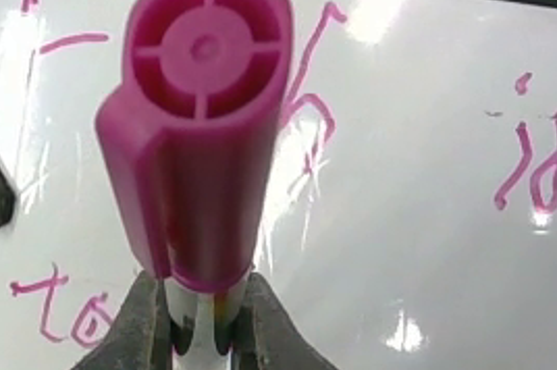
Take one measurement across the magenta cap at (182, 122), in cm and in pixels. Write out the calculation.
Actual span ≈ 1.4 cm
Edge pixels: (102, 105), (273, 141)
Apparent span = sqrt((273 - 102)^2 + (141 - 105)^2) = 175 px
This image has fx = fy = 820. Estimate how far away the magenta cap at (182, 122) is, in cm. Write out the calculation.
Depth = focal length * actual span / apparent span = 820 * 1.4 / 175 = 6.6 cm
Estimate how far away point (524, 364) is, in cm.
20.7
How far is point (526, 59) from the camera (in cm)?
19.9
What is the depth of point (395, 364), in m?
0.219
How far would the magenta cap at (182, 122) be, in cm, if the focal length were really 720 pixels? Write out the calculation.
Depth = focal length * actual span / apparent span = 720 * 1.4 / 175 = 5.8 cm
